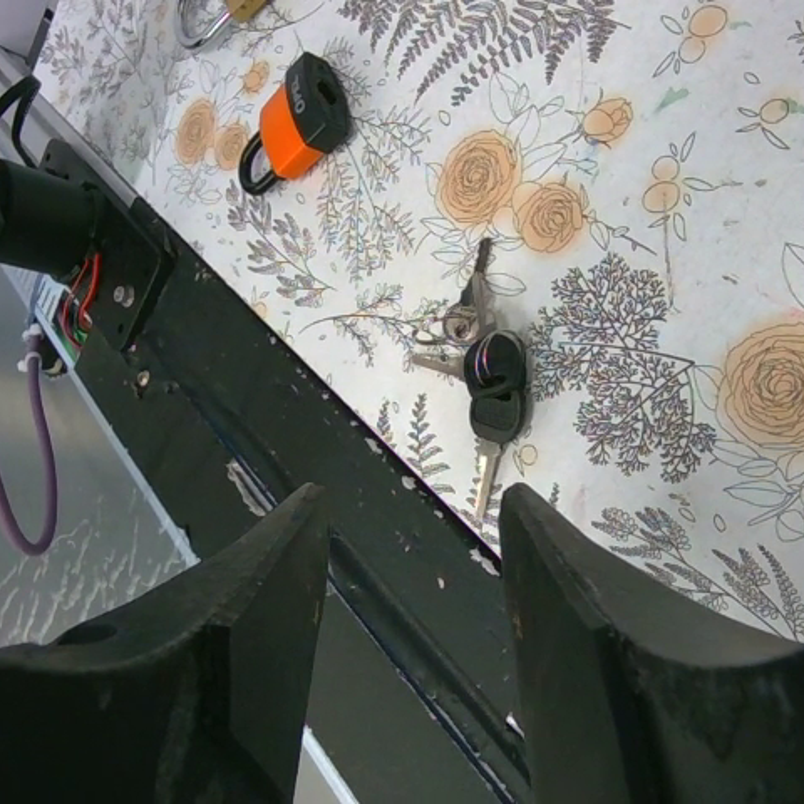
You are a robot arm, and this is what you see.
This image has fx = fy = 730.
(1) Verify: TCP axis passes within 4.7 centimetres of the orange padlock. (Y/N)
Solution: N
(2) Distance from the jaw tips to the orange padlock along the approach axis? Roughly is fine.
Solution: About 23 centimetres.
